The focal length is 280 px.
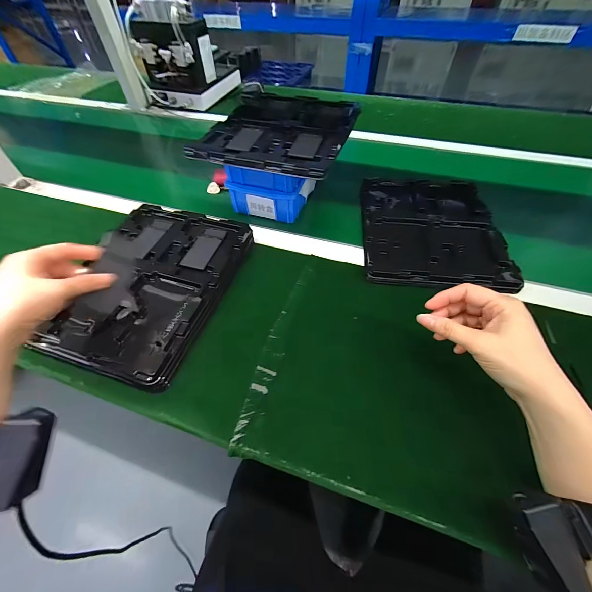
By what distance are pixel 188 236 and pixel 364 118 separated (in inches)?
31.10

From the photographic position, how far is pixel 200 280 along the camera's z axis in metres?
0.392

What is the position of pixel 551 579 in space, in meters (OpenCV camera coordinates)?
(0.186, 0.206, 0.206)

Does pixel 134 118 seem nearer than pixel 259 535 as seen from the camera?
No

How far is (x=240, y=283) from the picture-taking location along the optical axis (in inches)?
16.32

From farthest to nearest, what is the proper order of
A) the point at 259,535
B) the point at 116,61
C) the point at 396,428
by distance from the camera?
the point at 116,61 → the point at 259,535 → the point at 396,428

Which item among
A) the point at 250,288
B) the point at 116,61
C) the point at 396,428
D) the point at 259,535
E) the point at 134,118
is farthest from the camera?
the point at 134,118

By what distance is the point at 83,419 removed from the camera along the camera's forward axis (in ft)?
2.473

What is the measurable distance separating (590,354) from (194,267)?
21.80 inches

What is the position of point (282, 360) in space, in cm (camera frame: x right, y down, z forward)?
(-1.7, 8.1, 35.5)

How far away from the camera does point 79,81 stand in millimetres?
1141

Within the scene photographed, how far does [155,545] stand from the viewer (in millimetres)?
674

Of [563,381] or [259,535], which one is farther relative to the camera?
[259,535]

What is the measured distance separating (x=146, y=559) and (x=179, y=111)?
47.63 inches

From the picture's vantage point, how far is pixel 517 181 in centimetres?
125.7

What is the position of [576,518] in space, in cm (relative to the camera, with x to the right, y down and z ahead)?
(20.6, 16.4, 20.8)

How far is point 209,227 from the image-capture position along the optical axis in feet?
1.540

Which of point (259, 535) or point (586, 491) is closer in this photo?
point (586, 491)

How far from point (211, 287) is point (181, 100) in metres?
0.795

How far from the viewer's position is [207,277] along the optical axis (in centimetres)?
39.7

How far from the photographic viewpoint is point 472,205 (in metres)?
0.542

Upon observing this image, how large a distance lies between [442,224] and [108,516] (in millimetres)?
1039

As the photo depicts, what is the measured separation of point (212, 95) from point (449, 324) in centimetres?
99.3
